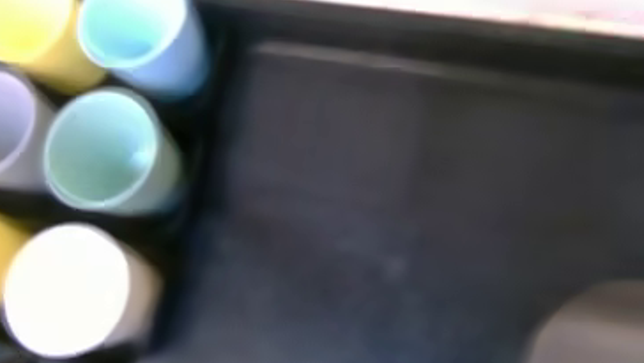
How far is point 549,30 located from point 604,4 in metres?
0.035

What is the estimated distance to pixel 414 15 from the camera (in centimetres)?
37.9

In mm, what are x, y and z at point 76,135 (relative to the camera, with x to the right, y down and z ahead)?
(-149, -28, 353)

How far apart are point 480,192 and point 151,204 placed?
0.705 ft

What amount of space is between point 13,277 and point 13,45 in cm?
15.4

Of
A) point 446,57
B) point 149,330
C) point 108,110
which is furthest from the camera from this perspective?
point 446,57

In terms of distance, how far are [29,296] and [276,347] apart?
0.155 meters

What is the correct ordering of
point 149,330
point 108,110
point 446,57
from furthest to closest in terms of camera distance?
point 446,57
point 149,330
point 108,110

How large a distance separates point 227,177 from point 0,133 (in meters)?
0.150

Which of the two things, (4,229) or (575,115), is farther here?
(575,115)

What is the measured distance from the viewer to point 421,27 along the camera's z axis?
380mm

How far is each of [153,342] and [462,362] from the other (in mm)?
209

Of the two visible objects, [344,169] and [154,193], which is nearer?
[154,193]

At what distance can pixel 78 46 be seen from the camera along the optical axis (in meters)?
0.378

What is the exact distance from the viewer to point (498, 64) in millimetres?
399

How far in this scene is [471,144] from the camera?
398mm

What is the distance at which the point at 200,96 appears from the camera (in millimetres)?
400

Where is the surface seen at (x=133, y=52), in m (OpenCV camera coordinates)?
(-0.122, -0.084, 0.379)

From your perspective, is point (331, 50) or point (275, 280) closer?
point (275, 280)

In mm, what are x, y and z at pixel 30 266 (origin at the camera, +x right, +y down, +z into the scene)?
(-167, 49, 333)

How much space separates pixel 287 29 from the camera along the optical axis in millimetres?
415

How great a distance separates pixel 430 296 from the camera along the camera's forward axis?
377 millimetres

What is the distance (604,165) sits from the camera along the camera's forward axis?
0.381 m
